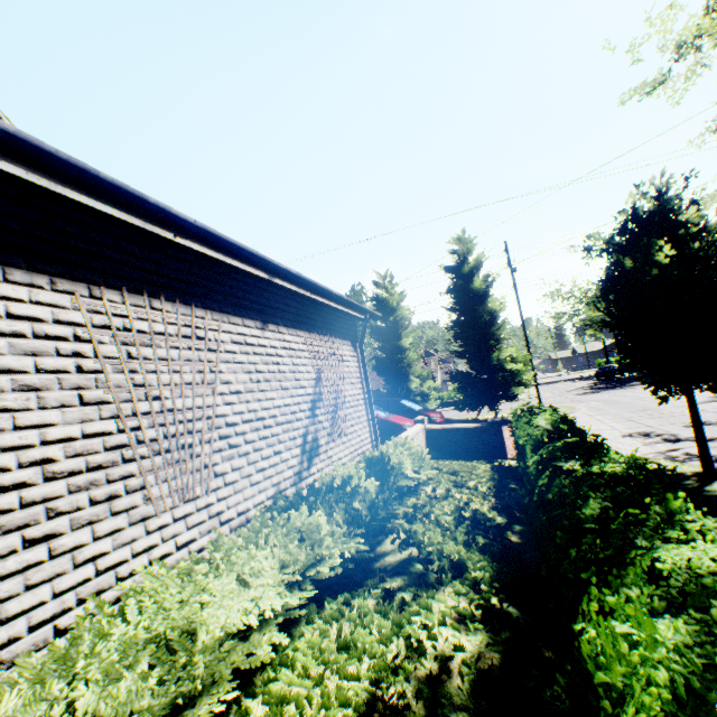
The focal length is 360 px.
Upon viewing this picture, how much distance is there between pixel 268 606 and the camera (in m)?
2.70

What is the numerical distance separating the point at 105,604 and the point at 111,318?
1.98m

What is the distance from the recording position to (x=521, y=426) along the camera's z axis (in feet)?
24.2

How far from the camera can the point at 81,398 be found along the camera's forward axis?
8.37ft

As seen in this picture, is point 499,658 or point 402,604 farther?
point 402,604

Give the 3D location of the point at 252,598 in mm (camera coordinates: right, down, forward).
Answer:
(-795, 1804, 2691)

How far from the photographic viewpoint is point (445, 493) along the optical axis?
6.81 metres

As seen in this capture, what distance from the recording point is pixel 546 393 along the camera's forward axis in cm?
3738

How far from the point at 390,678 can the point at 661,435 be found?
13.7 meters

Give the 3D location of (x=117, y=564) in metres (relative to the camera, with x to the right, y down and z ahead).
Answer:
(-1.72, 1.47, 2.56)

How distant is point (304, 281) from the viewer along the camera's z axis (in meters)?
5.28

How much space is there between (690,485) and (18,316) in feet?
34.8

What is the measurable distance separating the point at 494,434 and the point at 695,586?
34.1ft

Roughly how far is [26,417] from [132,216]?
169 cm

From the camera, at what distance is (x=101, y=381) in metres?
2.70

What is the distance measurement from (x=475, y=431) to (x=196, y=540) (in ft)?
34.5

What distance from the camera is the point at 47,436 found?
91.4 inches

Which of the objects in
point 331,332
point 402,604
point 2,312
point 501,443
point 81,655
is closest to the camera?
point 81,655

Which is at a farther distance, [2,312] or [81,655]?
[2,312]

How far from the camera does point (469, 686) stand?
280 cm

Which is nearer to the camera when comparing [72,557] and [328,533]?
[72,557]

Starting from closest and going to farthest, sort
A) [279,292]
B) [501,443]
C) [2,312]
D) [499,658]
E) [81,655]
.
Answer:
[81,655] < [2,312] < [499,658] < [279,292] < [501,443]

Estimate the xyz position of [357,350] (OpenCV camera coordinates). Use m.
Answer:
(-0.01, -0.19, 8.08)
